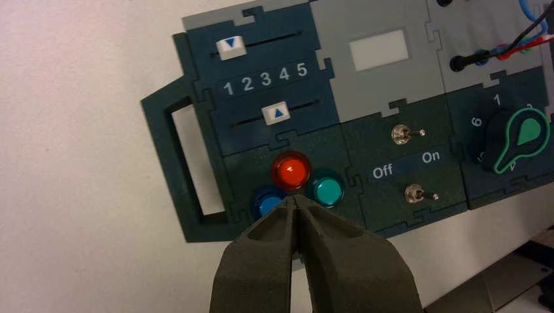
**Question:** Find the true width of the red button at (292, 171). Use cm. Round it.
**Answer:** roughly 3cm

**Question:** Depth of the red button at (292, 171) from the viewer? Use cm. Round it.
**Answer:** roughly 22cm

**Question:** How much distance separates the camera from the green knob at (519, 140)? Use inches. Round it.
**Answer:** roughly 9in

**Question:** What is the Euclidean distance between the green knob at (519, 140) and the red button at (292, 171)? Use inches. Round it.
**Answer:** roughly 8in

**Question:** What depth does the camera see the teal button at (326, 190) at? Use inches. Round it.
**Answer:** roughly 9in

